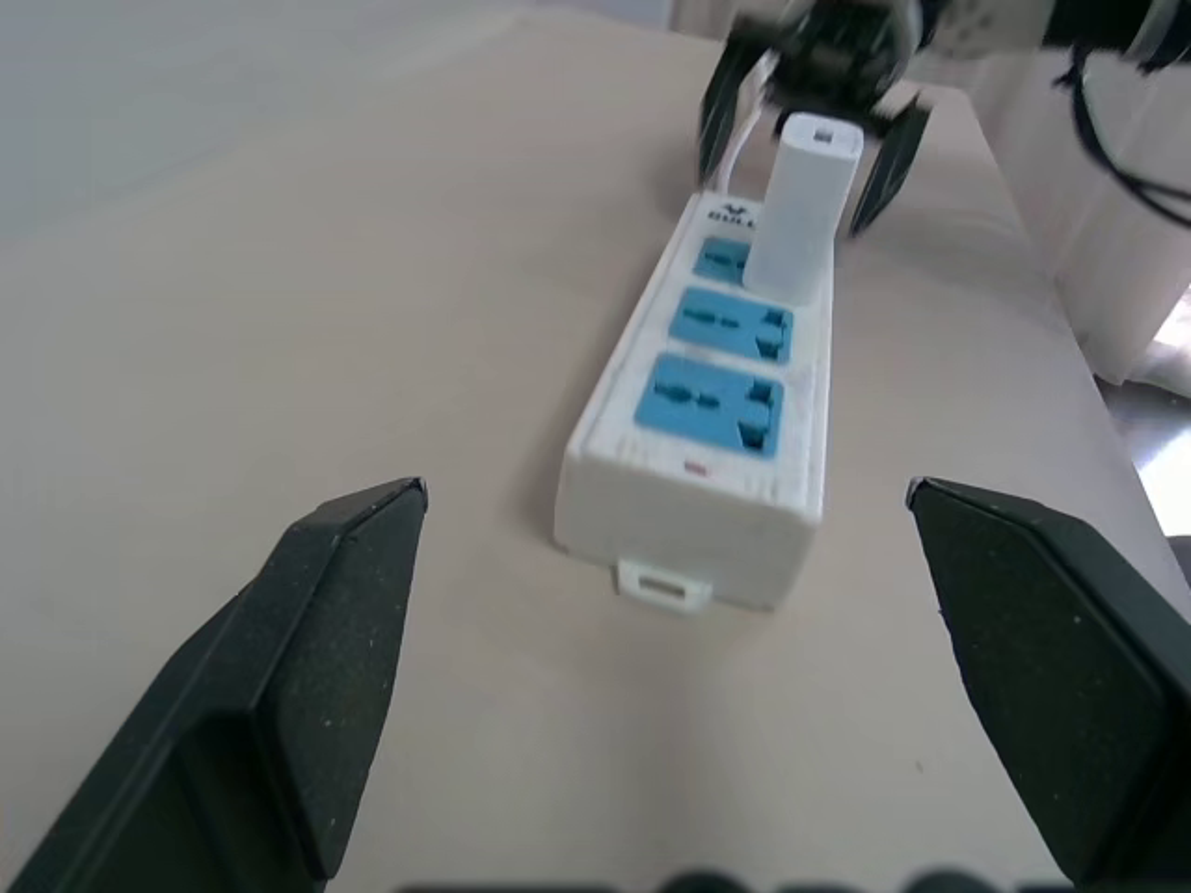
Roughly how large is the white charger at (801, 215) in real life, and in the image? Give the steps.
Actual size: about 5.3 cm
Opposite edges: (779, 297), (828, 117)
Size in pixels = sqrt((828 - 779)^2 + (297 - 117)^2) = 187 px
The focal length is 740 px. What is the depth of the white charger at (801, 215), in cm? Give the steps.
Depth = focal length * actual size / size in pixels = 740 * 5.3 / 187 = 21.0 cm
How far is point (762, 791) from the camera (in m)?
0.132
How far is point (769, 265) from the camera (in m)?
0.215
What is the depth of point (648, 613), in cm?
16.1
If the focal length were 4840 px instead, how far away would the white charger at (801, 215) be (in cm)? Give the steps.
Depth = focal length * actual size / size in pixels = 4840 * 5.3 / 187 = 137.2 cm
